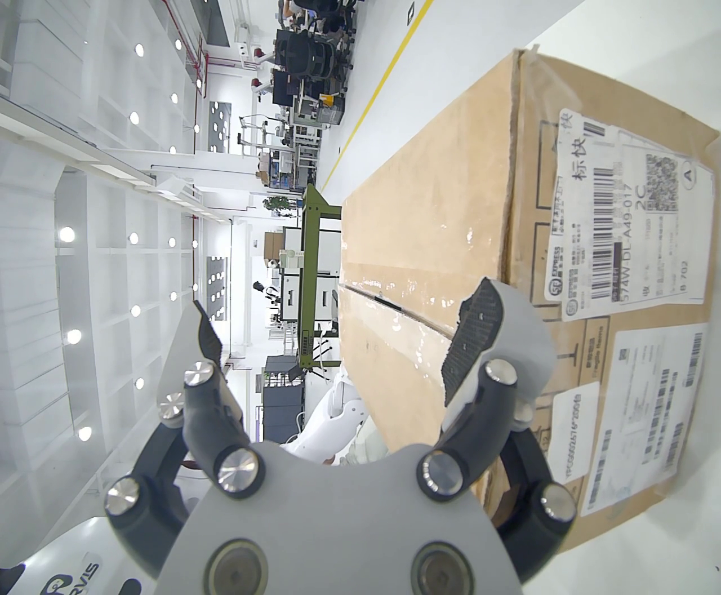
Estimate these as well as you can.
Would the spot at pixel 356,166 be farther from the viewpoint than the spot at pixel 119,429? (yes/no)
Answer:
no
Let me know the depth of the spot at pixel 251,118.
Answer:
5.45 metres
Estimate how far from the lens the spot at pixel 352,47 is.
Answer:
3.09 metres
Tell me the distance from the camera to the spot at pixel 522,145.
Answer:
0.09 metres
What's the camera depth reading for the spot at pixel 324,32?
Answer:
2.95 metres
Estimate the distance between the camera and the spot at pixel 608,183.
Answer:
0.10 metres
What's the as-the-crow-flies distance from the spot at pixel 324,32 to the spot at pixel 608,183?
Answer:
4.10 metres
